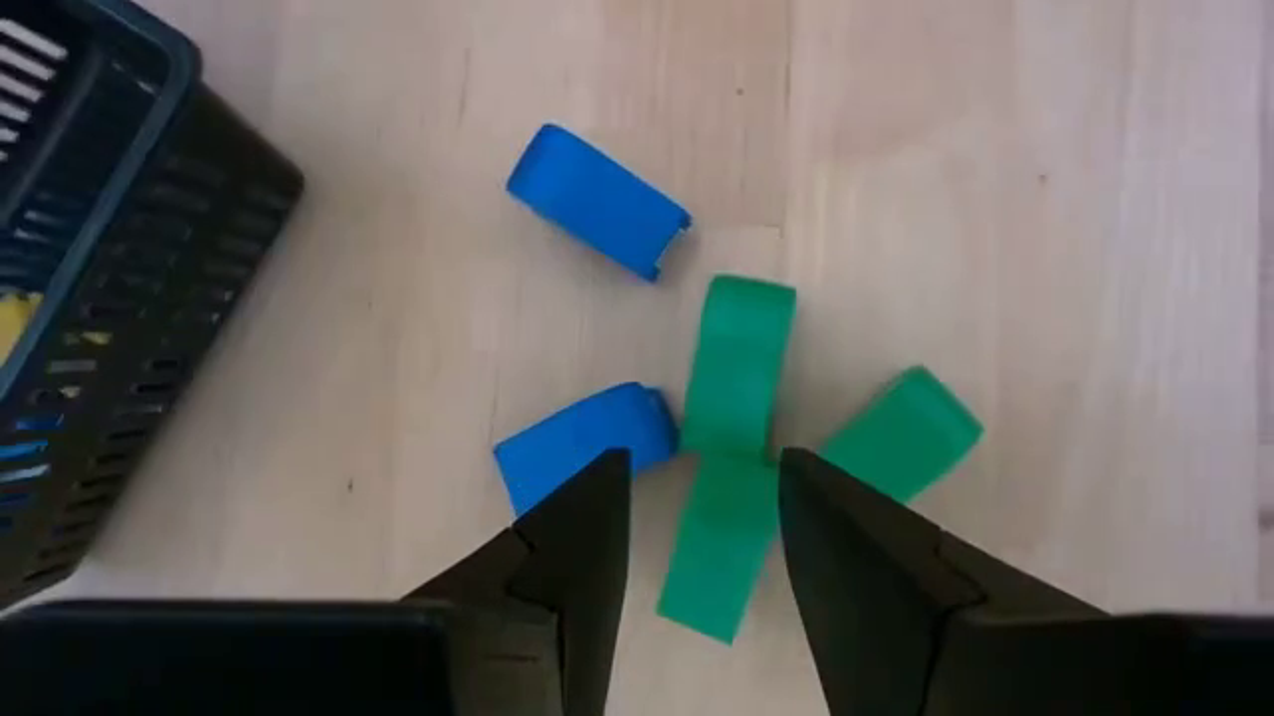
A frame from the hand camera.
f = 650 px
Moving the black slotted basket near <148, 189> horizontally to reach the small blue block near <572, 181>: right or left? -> right
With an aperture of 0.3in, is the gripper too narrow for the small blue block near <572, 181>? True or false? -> true
